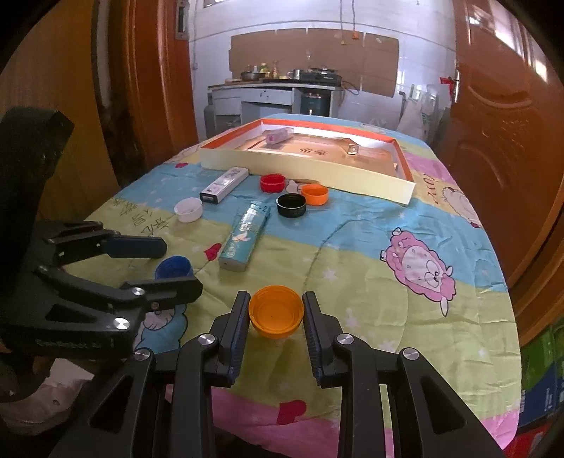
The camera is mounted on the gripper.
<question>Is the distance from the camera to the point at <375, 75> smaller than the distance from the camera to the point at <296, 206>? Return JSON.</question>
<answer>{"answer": false}</answer>
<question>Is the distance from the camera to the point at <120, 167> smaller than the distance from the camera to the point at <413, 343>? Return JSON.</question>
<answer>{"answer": false}</answer>
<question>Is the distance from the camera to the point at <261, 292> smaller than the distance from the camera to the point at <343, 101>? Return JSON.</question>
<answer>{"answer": true}</answer>
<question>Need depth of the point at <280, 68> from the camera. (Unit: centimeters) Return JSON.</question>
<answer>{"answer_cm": 173.7}</answer>
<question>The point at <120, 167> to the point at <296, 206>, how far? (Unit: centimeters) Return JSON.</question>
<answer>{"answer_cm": 30.5}</answer>
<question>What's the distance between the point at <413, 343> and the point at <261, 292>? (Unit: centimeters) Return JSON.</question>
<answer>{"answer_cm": 10.7}</answer>
